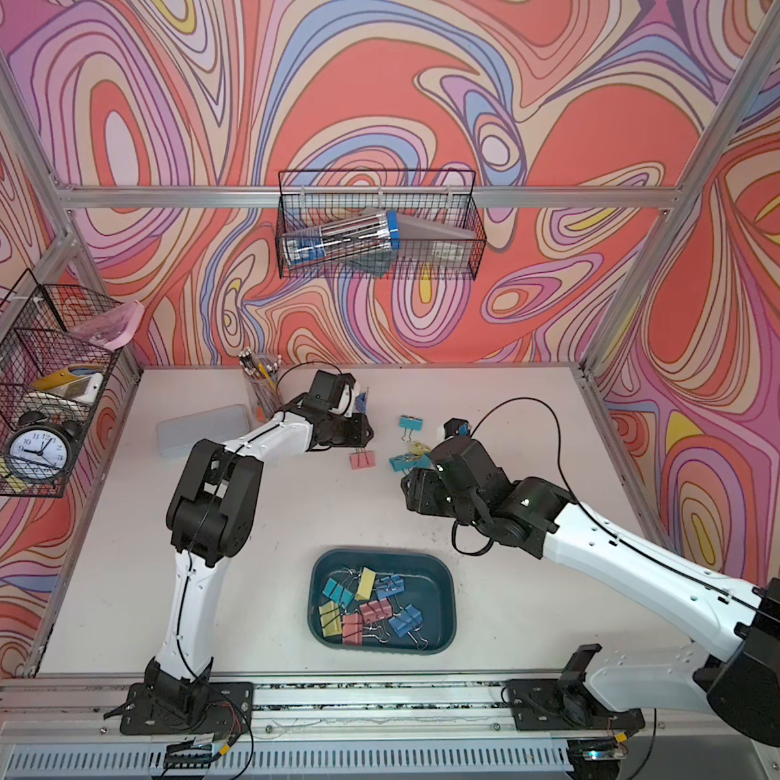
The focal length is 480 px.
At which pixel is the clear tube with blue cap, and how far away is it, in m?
(376, 232), 0.797 m
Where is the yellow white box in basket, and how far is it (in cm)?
(81, 381), 75.9 cm
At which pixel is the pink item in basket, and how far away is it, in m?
(111, 329), 0.784 m
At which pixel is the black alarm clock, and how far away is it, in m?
(39, 451), 0.689 m
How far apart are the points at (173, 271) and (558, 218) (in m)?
0.82
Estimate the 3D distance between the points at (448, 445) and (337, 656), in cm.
43.4
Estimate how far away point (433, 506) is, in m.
0.70
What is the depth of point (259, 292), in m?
1.10
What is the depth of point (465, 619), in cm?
84.2
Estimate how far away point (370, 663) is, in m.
0.79
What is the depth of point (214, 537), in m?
0.57
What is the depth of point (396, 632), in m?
0.81
